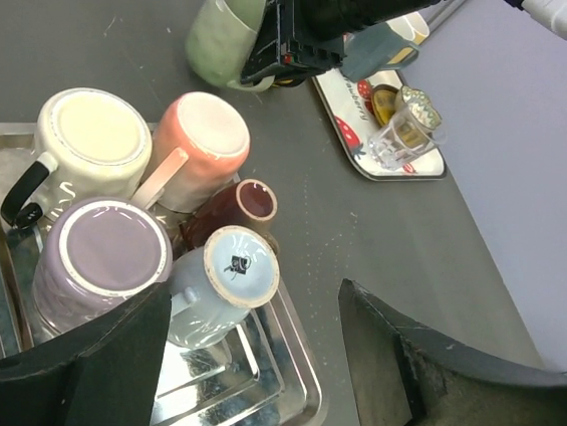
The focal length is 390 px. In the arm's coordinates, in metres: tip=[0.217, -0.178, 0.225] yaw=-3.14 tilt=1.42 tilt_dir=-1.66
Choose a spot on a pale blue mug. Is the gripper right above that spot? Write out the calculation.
Pale blue mug: pixel (224, 279)
Where the gripper would land: (119, 380)
Offset right in the image ≈ 0.044 m
Offset up in the image ≈ 0.061 m
Image right, in the arm's axes = (cos(yaw), sin(yaw)) = (cos(-3.14), sin(-3.14)) = (-1.000, -0.002)
Image up, in the arm's axes = (-sin(yaw), cos(yaw)) = (0.002, -1.000)
Move = offset right × image right + offset up × image up = 0.044 × (-1.000, -0.002) + 0.061 × (0.002, -1.000) = (-0.044, -0.061) m
New position = tip + move = (0.217, -0.178) + (-0.044, -0.061) = (0.173, -0.239) m
Distance to move = √((-0.044)² + (-0.061)²) = 0.075 m
Lined up (within 0.02 m)? 0.075 ≥ 0.02, so no
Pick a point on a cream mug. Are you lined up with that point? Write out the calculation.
Cream mug: pixel (92, 142)
Where the gripper would land: (119, 380)
Offset right in the image ≈ -0.067 m
Offset up in the image ≈ 0.146 m
Image right, in the arm's axes = (cos(yaw), sin(yaw)) = (cos(-3.14), sin(-3.14)) = (-1.000, -0.002)
Image up, in the arm's axes = (-sin(yaw), cos(yaw)) = (0.002, -1.000)
Move = offset right × image right + offset up × image up = -0.067 × (-1.000, -0.002) + 0.146 × (0.002, -1.000) = (0.067, -0.146) m
New position = tip + move = (0.217, -0.178) + (0.067, -0.146) = (0.284, -0.324) m
Distance to move = √(0.067² + (-0.146)²) = 0.161 m
Lined up (within 0.02 m)? 0.161 ≥ 0.02, so no
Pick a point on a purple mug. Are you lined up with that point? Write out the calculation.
Purple mug: pixel (106, 250)
Where the gripper would land: (119, 380)
Offset right in the image ≈ -0.041 m
Offset up in the image ≈ 0.064 m
Image right, in the arm's axes = (cos(yaw), sin(yaw)) = (cos(-3.14), sin(-3.14)) = (-1.000, -0.002)
Image up, in the arm's axes = (-sin(yaw), cos(yaw)) = (0.002, -1.000)
Move = offset right × image right + offset up × image up = -0.041 × (-1.000, -0.002) + 0.064 × (0.002, -1.000) = (0.041, -0.064) m
New position = tip + move = (0.217, -0.178) + (0.041, -0.064) = (0.258, -0.242) m
Distance to move = √(0.041² + (-0.064)²) = 0.076 m
Lined up (within 0.02 m)? 0.076 ≥ 0.02, so no
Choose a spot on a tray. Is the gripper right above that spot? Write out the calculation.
Tray: pixel (240, 400)
Where the gripper would land: (119, 380)
Offset right in the image ≈ 0.109 m
Offset up in the image ≈ -0.007 m
Image right, in the arm's axes = (cos(yaw), sin(yaw)) = (cos(-3.14), sin(-3.14)) = (-1.000, -0.002)
Image up, in the arm's axes = (-sin(yaw), cos(yaw)) = (0.002, -1.000)
Move = offset right × image right + offset up × image up = 0.109 × (-1.000, -0.002) + (-0.007) × (0.002, -1.000) = (-0.109, 0.007) m
New position = tip + move = (0.217, -0.178) + (-0.109, 0.007) = (0.108, -0.171) m
Distance to move = √((-0.109)² + 0.007²) = 0.109 m
Lined up (within 0.02 m)? 0.109 ≥ 0.02, so no
